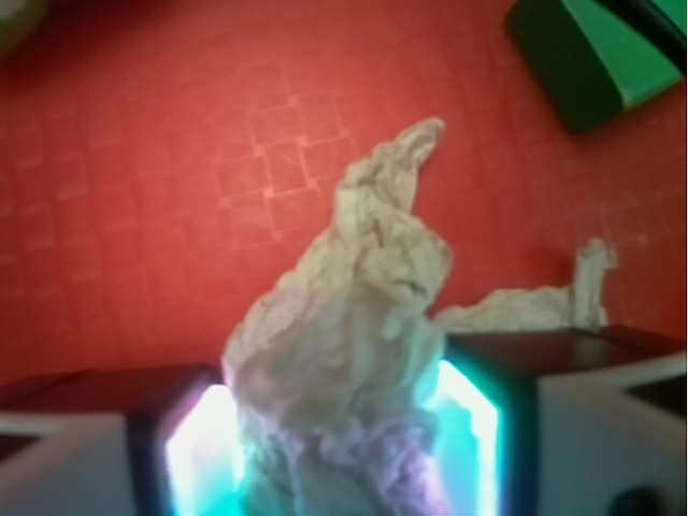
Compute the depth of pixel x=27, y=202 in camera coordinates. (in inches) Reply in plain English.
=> It's about 2.5 inches away.
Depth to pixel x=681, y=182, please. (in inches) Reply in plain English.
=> Maybe 2.8 inches.
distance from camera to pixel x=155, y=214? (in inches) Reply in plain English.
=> Roughly 2.6 inches from the viewpoint.
